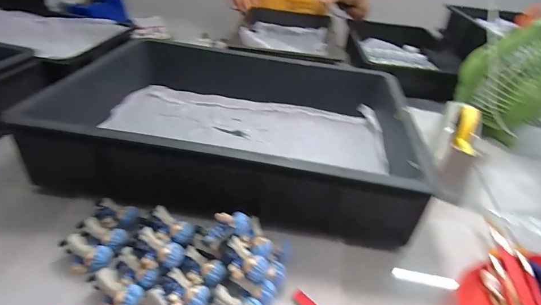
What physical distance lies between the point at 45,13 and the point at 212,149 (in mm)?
881

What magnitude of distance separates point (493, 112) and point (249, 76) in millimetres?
537

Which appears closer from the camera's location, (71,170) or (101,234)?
(101,234)

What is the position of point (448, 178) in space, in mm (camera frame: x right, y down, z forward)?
(306, 44, 542)

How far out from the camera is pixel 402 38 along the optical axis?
1.23 m

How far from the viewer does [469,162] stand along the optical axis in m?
0.52

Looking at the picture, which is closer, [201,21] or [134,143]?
[134,143]

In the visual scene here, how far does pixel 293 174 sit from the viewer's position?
1.356 feet

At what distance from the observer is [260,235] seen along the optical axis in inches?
16.03

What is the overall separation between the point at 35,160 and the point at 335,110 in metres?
0.62

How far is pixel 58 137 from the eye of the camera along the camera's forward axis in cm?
43.1

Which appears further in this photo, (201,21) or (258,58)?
(201,21)

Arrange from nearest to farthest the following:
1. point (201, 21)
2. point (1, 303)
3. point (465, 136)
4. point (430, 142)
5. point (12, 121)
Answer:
1. point (1, 303)
2. point (12, 121)
3. point (465, 136)
4. point (430, 142)
5. point (201, 21)

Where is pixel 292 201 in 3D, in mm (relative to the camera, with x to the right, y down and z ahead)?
(31, 70, 451)

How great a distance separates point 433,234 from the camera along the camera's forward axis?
0.49 m

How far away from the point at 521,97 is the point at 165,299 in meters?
0.74

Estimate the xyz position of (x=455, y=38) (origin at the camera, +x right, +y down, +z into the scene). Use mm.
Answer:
(643, -395, 1100)

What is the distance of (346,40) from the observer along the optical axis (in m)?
1.13

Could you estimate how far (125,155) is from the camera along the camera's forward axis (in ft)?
1.44

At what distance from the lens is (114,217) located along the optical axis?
446 mm

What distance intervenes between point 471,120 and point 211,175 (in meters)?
0.47

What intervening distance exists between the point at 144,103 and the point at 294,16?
71.0 centimetres

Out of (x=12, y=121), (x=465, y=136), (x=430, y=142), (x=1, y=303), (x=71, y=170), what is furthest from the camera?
(x=430, y=142)
